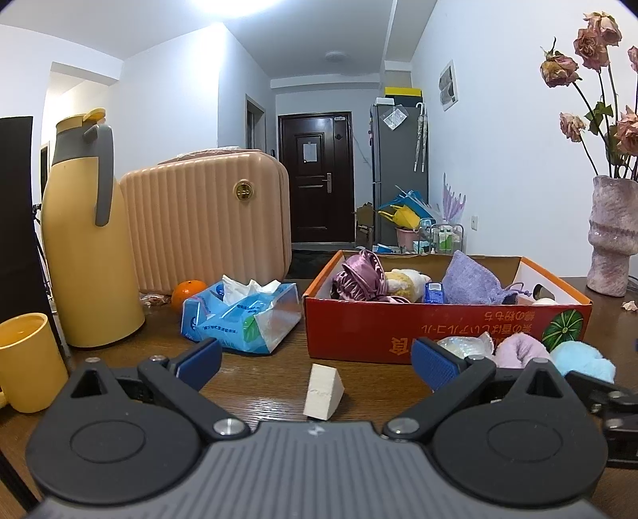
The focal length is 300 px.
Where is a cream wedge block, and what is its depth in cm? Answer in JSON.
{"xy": [323, 393], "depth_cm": 21.7}
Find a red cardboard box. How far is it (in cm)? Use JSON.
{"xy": [359, 331], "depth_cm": 28.7}
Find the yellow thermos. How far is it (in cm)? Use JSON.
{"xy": [86, 240], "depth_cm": 27.9}
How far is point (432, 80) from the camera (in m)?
2.210
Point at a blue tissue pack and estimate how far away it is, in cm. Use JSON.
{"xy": [243, 315], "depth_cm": 32.5}
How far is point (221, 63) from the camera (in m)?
2.293
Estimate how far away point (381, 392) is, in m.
0.249
